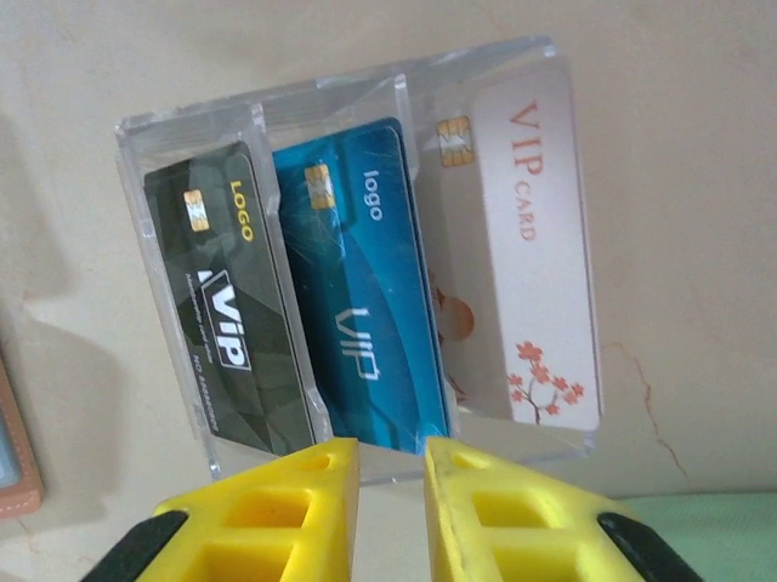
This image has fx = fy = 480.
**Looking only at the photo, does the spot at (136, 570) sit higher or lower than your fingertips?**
Lower.

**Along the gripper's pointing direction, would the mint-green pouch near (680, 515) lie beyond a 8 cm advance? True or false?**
False.

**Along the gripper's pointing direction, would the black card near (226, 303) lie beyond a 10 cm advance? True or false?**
False.

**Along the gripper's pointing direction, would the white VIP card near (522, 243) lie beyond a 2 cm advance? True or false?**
True.

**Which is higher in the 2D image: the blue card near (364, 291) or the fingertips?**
The blue card near (364, 291).

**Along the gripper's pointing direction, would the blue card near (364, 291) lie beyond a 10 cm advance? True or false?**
False.

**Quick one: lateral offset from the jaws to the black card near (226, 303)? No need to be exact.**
Left 5 cm.

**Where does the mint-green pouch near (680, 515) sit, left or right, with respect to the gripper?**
Right.

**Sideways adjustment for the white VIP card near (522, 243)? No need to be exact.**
Right 3 cm.

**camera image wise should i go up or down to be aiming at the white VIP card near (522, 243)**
Up.

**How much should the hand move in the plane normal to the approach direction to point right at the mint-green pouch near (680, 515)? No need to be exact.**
Right 12 cm and down 10 cm.

